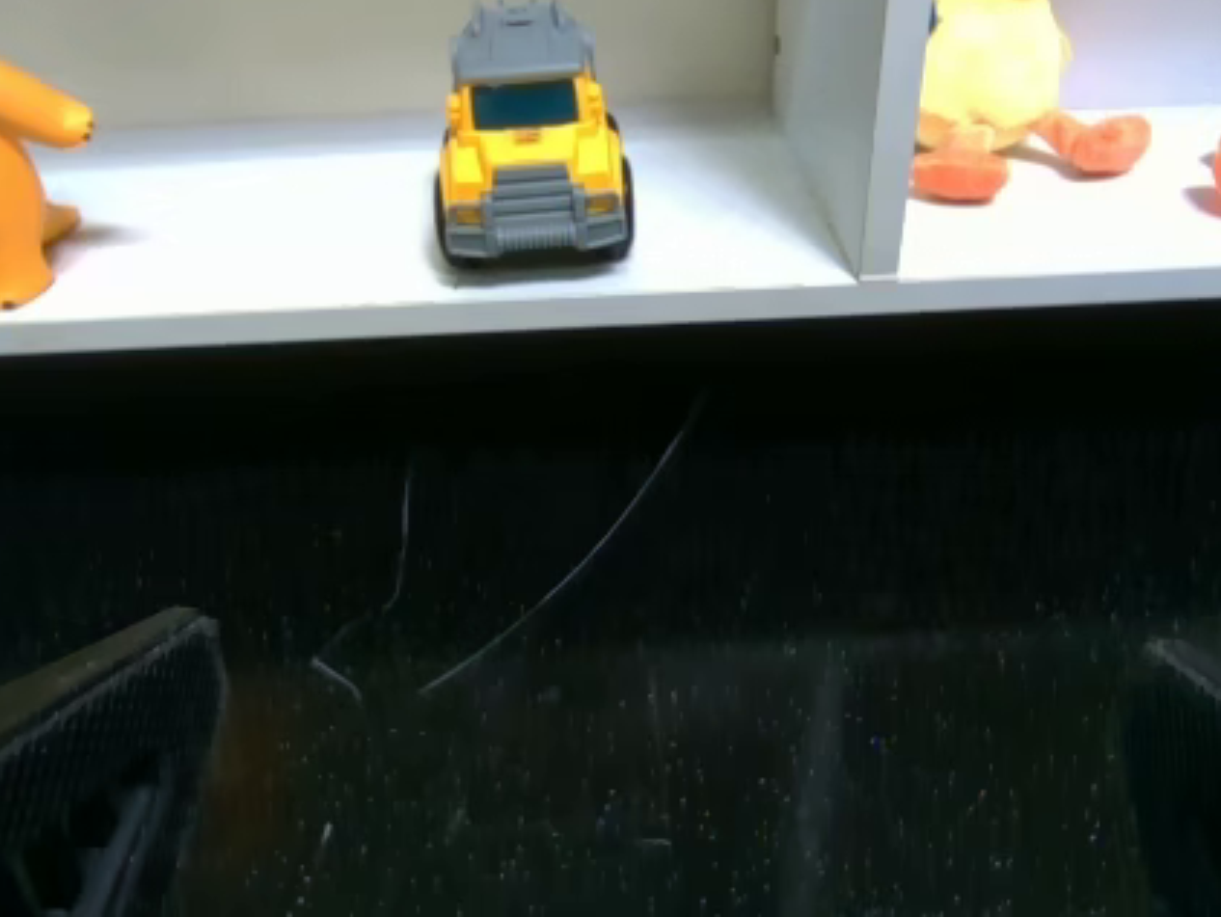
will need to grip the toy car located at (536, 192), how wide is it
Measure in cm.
5.2
